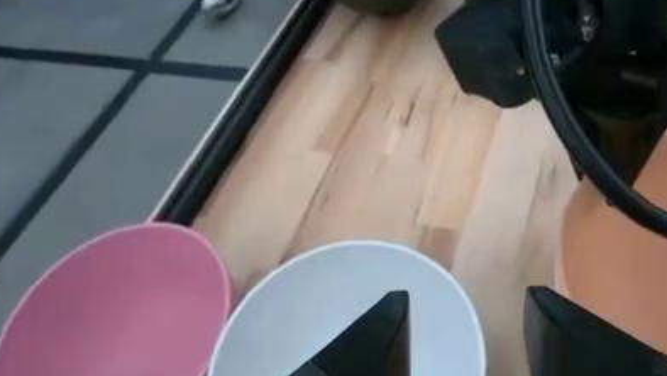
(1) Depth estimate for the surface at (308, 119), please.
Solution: 0.525 m
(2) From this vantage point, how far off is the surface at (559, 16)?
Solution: 0.208 m
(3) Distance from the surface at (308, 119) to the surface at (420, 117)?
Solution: 0.107 m
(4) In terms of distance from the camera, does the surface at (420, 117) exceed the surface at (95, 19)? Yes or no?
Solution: no
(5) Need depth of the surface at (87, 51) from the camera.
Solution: 2.508 m
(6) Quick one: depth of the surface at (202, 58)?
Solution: 2.245 m
